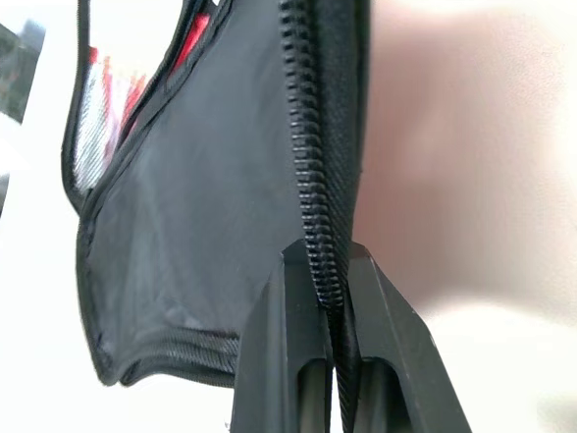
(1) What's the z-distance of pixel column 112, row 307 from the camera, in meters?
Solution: Close to 0.221 m.
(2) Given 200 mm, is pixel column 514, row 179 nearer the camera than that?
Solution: yep
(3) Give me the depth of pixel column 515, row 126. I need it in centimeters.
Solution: That's 11.7 cm.
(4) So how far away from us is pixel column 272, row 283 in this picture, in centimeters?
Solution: Approximately 7.4 cm.
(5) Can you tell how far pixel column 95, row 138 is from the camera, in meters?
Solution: Roughly 0.256 m from the viewpoint.
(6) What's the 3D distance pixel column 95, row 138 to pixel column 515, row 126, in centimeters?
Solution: Looks like 24.3 cm.
